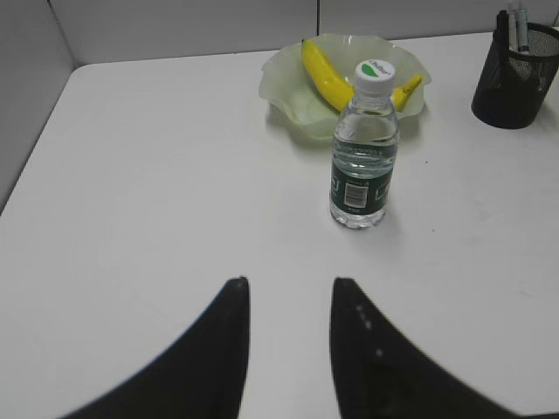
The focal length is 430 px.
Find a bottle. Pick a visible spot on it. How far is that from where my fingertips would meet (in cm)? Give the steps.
Where the fingertips would meet: at (289, 319), depth ~ 12.0 cm
Bottle: at (365, 135), depth ~ 36.1 cm
Ahead = object depth - fingertip depth = 36.1 - 12.0 = 24.1 cm
Right of the fingertips ~ 6.9 cm
Down from the fingertips ~ -8.3 cm
Distance = sqrt(ahead**2 + right**2 + down**2) = sqrt(24.1**2 + 6.9**2 + (-8.3)**2) = 26.4 cm
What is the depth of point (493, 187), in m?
0.47
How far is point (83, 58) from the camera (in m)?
0.70
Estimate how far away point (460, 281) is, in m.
0.40
